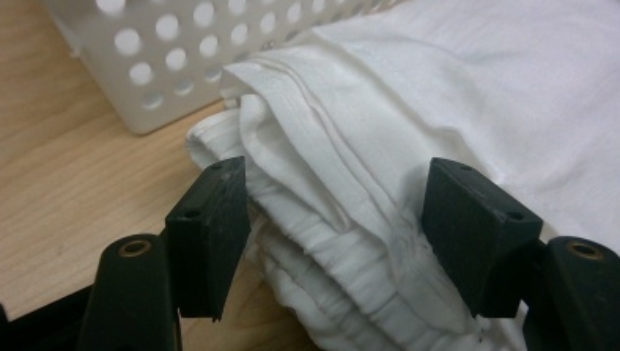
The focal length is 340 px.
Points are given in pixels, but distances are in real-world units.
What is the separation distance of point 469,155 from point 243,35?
109mm

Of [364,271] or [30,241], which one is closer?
[364,271]

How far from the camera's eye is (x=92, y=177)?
0.483 ft

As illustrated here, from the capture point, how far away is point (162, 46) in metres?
0.13

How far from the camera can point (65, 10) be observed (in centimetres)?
10.4

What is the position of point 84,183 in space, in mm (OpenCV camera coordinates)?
(-98, 3, 145)

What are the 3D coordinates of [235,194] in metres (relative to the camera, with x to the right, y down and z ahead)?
(-0.020, 0.005, 0.090)

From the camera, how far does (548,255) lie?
6.7cm

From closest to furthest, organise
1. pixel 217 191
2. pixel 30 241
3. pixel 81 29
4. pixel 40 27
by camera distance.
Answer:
pixel 217 191, pixel 81 29, pixel 30 241, pixel 40 27

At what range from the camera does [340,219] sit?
0.10 meters

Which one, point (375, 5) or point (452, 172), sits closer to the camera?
point (452, 172)

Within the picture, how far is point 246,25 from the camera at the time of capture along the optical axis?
0.495 feet

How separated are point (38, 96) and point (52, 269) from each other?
9.2 centimetres

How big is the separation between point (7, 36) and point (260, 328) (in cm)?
20.6

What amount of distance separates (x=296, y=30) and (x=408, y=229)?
0.400 ft

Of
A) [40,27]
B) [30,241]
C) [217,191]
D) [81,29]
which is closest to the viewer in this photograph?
[217,191]

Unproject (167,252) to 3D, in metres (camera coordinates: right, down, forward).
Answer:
(-0.029, 0.016, 0.068)

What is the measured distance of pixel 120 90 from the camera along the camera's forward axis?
0.13 meters

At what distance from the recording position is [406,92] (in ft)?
0.41

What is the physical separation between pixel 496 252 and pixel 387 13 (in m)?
0.17

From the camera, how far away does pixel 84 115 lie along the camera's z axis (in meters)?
0.16

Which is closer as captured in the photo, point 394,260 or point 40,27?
point 394,260
